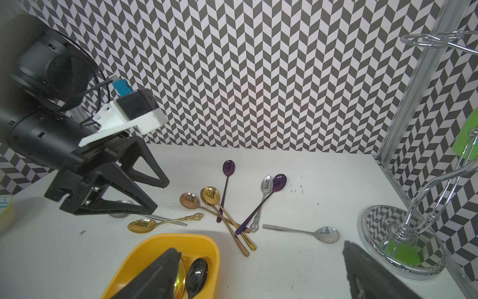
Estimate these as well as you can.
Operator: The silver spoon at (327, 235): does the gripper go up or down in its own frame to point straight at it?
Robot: down
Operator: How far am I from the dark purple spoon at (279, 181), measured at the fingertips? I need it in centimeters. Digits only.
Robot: 40.8
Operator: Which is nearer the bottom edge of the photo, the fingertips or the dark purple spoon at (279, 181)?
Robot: the fingertips
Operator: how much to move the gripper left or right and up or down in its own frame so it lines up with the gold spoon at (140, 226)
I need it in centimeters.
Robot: left: 25.9, down: 22.6
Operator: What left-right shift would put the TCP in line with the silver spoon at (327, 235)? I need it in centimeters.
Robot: right: 17.3
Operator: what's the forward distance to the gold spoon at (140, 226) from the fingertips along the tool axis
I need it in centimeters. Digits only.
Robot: 21.7
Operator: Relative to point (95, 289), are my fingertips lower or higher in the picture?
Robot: higher
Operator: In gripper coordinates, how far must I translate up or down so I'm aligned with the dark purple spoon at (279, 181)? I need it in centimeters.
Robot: down: 19.5
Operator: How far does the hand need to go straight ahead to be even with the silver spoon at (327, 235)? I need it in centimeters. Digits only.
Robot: 20.3
